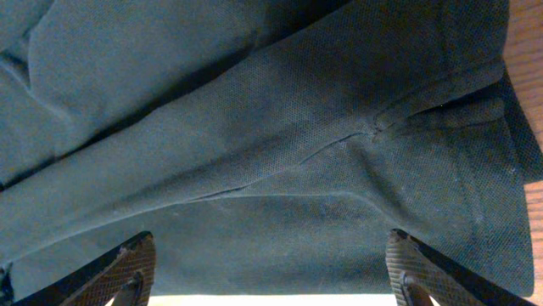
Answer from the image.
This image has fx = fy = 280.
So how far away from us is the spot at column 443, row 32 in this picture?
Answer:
108 millimetres
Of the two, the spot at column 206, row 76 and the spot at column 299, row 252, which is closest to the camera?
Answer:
the spot at column 206, row 76
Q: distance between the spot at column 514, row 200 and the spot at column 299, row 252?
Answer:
109 millimetres
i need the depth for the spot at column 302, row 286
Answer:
175 millimetres
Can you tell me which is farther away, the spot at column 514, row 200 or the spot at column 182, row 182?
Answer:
the spot at column 182, row 182
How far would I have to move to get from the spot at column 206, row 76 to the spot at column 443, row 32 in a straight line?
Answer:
109 millimetres
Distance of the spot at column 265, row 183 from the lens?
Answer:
152 millimetres
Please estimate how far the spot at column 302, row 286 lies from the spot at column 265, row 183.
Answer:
76 millimetres
